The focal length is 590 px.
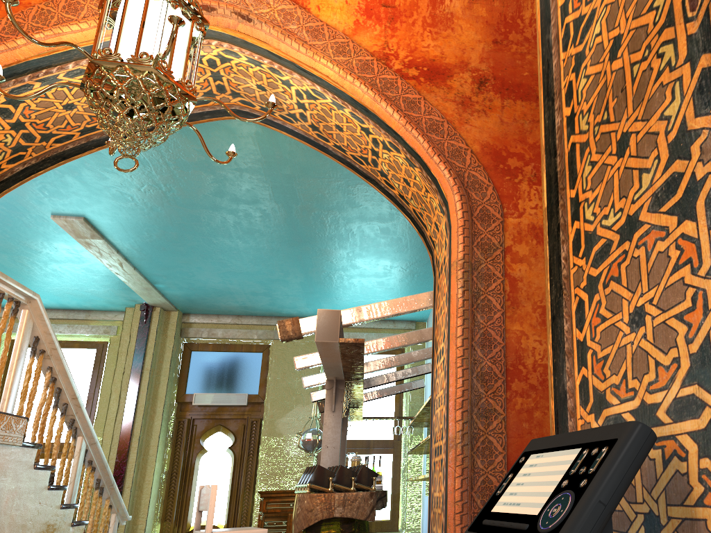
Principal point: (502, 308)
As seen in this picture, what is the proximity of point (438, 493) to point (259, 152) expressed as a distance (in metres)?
3.84

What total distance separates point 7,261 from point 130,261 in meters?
1.67

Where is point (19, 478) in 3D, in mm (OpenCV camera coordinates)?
(-4363, 1555, 5419)

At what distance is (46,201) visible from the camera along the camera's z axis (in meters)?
6.63

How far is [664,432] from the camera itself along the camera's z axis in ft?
3.41

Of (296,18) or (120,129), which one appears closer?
(120,129)

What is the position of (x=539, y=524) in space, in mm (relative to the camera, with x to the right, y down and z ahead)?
(76, 366, 1004)

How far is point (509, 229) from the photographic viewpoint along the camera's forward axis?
413 centimetres

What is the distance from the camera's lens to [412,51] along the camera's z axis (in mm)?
4362

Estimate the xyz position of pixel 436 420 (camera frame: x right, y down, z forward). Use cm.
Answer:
(-44, 83, 437)

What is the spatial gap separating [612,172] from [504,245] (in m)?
2.76

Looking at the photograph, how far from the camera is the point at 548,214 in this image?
182cm

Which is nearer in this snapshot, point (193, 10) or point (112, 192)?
point (193, 10)

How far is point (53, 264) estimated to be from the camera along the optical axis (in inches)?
332

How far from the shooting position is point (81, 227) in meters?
7.21

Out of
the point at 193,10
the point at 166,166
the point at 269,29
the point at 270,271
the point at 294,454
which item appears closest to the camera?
the point at 193,10

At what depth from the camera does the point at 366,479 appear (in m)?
5.02

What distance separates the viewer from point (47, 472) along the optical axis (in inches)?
232

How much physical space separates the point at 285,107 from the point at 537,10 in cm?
335

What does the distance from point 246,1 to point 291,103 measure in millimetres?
811

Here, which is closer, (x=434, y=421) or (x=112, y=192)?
(x=434, y=421)

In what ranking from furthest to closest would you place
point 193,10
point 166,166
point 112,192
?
point 112,192 > point 166,166 > point 193,10

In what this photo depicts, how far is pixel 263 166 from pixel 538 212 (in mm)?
3344
